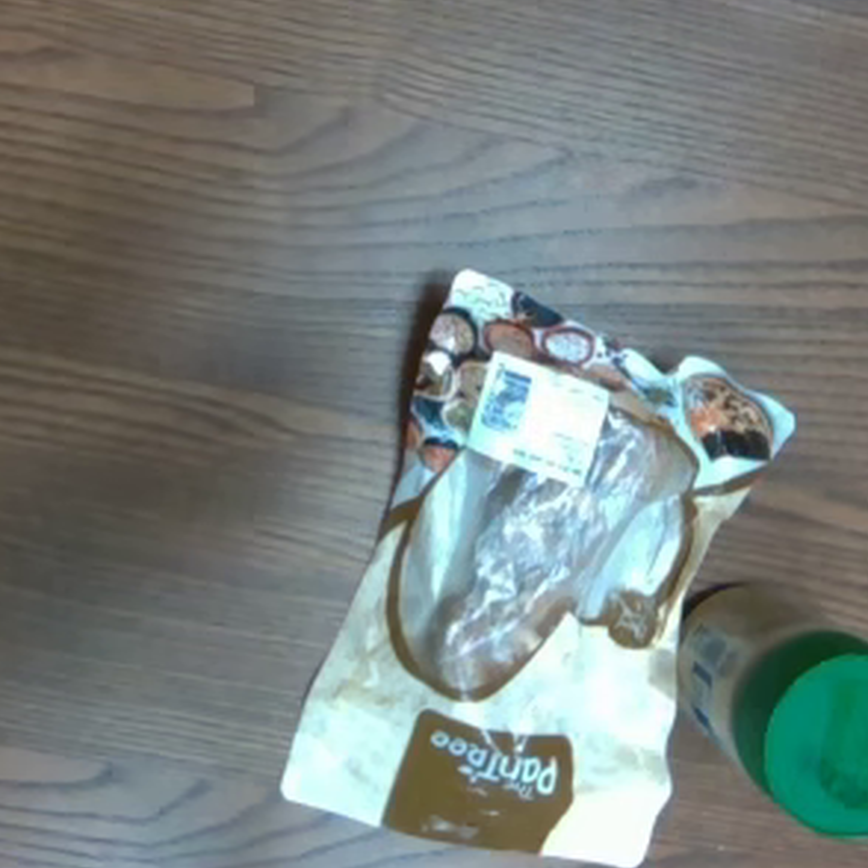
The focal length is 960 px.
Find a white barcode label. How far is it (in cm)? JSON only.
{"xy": [535, 432], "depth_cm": 36.8}
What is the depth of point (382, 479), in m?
0.398
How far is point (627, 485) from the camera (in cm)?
37.7
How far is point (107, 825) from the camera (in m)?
0.396
